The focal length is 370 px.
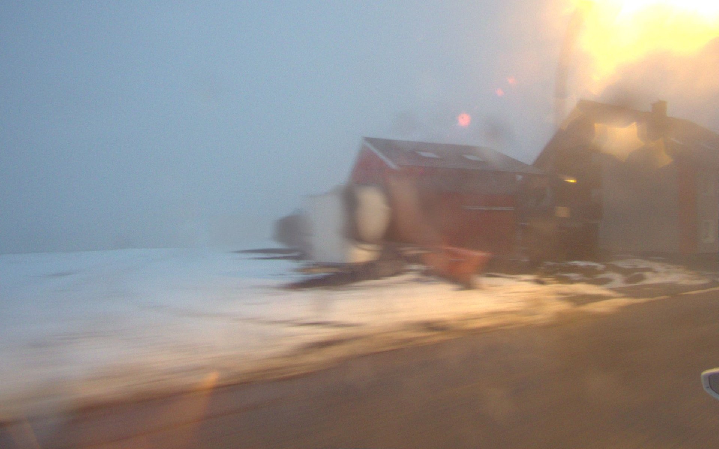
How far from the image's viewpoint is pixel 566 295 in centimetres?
755

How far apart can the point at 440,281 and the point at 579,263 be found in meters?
9.07

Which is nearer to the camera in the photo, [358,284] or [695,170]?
[358,284]

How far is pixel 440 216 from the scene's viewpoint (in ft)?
67.4

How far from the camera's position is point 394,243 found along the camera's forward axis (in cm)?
1099

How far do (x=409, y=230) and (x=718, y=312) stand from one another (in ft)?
23.5

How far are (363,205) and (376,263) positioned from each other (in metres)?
1.56

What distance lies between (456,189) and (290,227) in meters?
9.56

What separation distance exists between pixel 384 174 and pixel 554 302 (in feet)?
46.6

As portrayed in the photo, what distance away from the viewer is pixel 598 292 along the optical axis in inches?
321

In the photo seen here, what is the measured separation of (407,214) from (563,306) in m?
5.80

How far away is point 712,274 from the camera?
1254cm

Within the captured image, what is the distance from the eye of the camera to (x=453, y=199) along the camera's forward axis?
2074 cm

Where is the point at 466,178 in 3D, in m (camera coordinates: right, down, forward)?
(5.93, -2.68, 21.02)

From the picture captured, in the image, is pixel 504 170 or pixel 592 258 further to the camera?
pixel 504 170

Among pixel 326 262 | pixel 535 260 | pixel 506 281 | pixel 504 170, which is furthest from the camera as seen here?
pixel 504 170

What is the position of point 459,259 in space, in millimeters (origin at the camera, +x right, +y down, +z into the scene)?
(2384, 763, 9046)

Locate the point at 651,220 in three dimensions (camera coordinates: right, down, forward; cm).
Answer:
(1845, -40, 2352)

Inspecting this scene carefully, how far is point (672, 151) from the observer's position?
21941 mm

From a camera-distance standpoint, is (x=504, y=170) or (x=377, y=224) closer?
(x=377, y=224)

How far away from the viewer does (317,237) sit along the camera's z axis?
10.2 meters

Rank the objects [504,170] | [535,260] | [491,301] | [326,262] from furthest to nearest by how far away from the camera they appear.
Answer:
[504,170] > [535,260] > [326,262] > [491,301]

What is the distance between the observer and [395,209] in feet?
36.4
